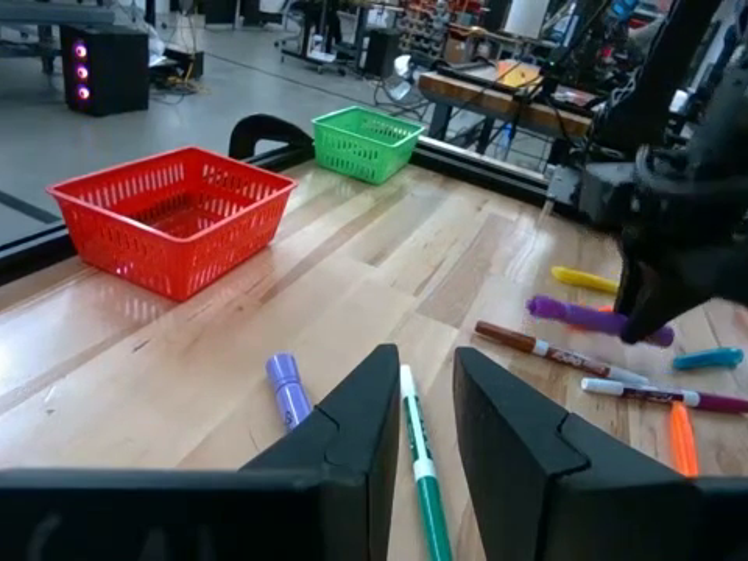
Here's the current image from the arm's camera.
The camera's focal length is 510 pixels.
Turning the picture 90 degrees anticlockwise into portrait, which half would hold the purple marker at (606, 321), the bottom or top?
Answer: top
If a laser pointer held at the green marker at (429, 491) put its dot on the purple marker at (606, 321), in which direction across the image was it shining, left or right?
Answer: right
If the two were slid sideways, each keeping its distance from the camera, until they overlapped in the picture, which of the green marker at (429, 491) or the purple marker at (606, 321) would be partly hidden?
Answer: the purple marker
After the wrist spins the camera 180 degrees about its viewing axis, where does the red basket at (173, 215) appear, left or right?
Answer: right
